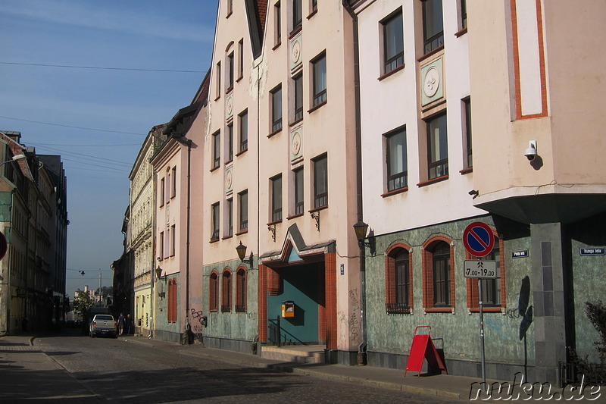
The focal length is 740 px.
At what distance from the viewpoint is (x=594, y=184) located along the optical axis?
1340cm

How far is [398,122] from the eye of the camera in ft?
62.7

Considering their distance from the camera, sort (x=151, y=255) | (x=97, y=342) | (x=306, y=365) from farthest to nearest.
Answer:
(x=151, y=255), (x=97, y=342), (x=306, y=365)

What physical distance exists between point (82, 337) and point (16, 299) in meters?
6.75

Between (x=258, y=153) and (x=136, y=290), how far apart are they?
34.5 metres

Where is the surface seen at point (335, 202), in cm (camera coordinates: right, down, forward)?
(95, 2, 2189)

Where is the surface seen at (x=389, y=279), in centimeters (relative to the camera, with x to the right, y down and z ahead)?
(225, 201, 1925)

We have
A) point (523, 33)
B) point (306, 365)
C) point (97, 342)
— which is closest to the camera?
point (523, 33)

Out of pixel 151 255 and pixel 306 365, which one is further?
pixel 151 255

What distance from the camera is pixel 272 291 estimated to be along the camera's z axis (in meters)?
26.6

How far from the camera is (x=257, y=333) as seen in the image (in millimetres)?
27438

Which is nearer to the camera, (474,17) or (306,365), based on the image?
(474,17)

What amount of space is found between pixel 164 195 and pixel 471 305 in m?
30.1

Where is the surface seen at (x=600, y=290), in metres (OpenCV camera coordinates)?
(5.52, 1.64, 13.77)

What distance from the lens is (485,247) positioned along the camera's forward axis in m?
13.9

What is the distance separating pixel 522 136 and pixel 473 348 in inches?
191

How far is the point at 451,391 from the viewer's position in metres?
13.6

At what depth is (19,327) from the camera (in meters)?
54.0

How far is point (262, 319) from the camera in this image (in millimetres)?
26766

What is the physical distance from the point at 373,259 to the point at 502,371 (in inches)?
229

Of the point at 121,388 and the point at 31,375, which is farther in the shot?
the point at 31,375

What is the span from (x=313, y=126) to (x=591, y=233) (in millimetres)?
11354

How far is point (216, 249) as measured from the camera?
3306 cm
